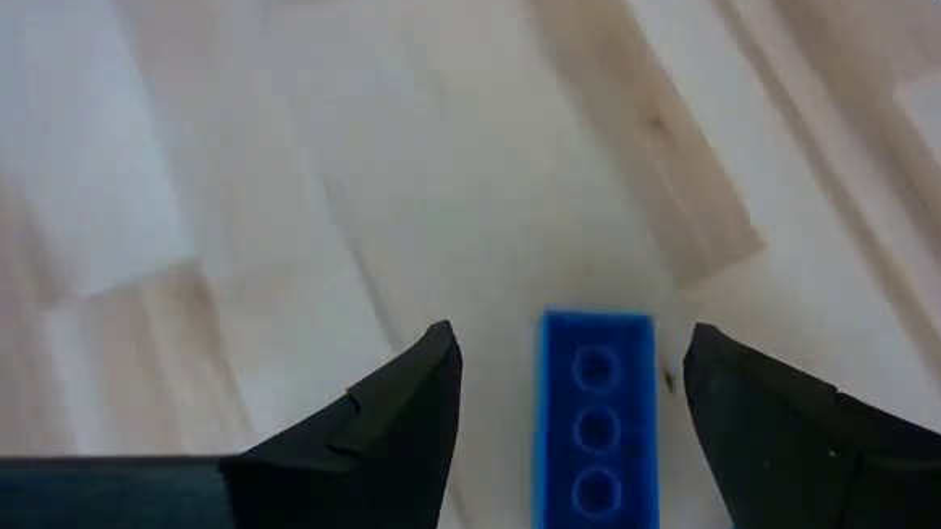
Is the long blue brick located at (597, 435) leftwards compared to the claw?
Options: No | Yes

No

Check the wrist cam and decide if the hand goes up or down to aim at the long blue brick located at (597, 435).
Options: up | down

down

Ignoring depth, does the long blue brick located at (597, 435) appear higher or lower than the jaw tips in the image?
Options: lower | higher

lower

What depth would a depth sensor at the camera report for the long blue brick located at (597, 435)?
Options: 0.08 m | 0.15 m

0.15 m

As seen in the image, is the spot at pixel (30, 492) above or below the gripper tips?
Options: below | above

below

